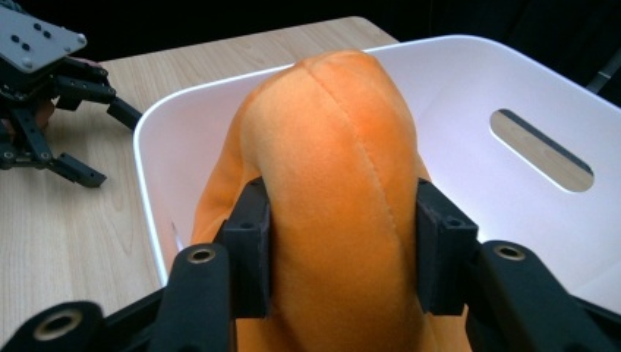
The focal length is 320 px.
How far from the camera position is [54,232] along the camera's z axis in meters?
0.269

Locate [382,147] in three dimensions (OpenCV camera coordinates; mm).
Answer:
(17, -7, 76)

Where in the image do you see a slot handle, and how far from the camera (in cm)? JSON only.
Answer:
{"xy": [539, 150], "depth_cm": 38.2}

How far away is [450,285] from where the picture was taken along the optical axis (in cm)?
7.2

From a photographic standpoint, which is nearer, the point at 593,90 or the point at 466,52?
the point at 466,52

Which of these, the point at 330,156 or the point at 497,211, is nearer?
the point at 330,156

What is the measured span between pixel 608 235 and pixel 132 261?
34.3 centimetres

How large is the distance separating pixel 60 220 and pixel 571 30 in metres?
2.095

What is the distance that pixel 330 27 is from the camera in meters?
0.558

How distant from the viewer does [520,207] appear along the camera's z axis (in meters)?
0.250

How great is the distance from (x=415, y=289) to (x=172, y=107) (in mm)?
141

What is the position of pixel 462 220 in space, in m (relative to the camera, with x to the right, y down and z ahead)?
(0.034, 0.010, 0.071)

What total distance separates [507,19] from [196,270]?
1589 mm

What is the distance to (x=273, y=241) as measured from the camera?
3.09 inches

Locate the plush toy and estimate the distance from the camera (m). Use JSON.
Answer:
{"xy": [330, 125], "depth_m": 0.074}

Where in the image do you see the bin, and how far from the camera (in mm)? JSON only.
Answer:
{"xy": [453, 43], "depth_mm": 242}

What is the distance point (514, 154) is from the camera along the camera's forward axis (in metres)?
0.245

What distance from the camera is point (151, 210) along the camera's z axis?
117mm

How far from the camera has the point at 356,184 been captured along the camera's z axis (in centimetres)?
7.3

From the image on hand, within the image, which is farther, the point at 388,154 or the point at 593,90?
the point at 593,90
